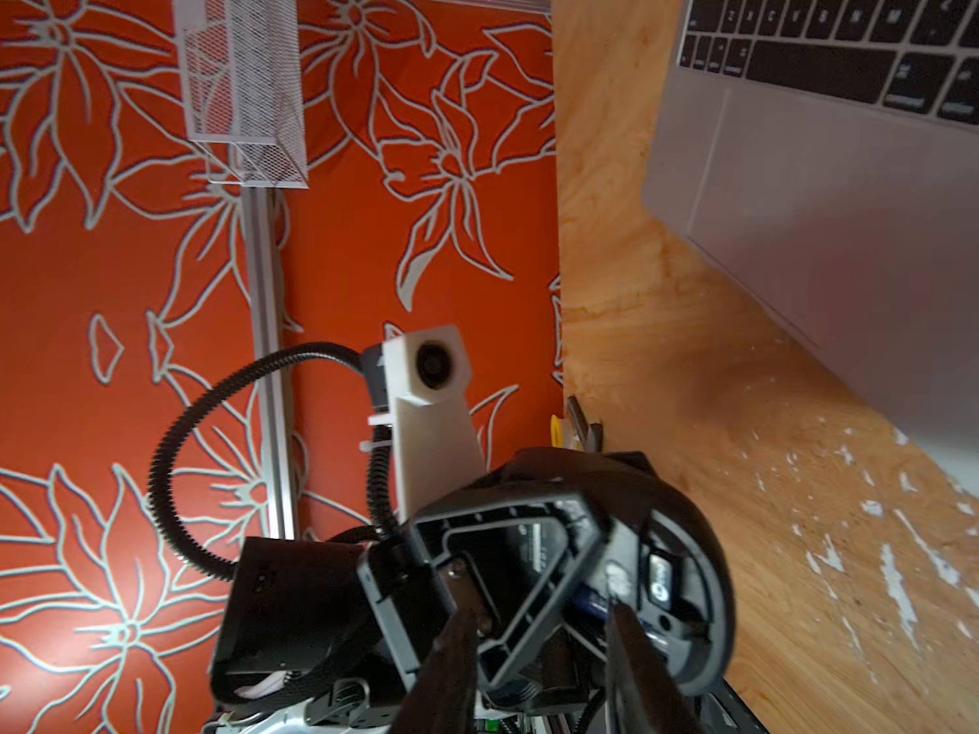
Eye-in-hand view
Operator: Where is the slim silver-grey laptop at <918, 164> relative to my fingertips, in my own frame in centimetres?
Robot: 13.6 cm to the right / 8.3 cm up / 11.5 cm forward.
